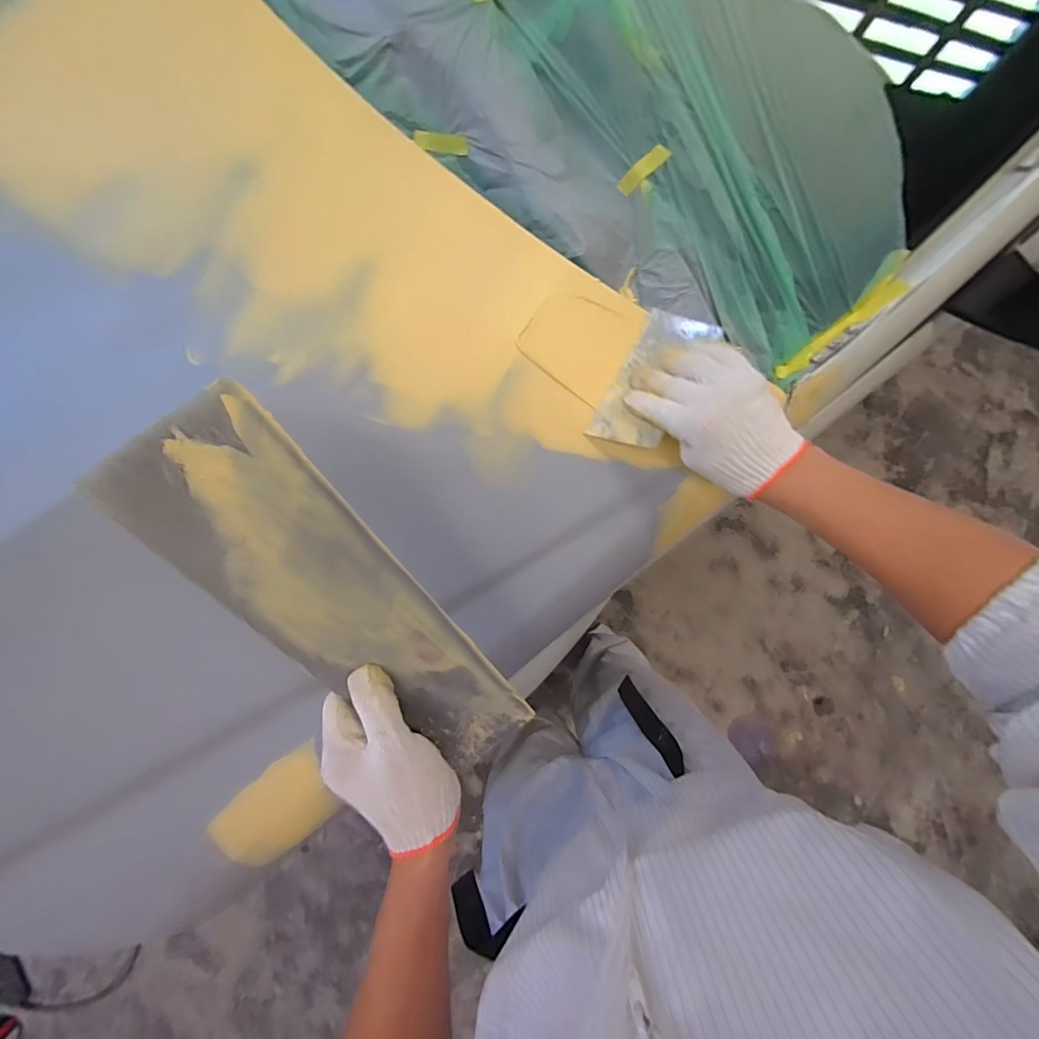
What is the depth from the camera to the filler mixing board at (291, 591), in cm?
31.5
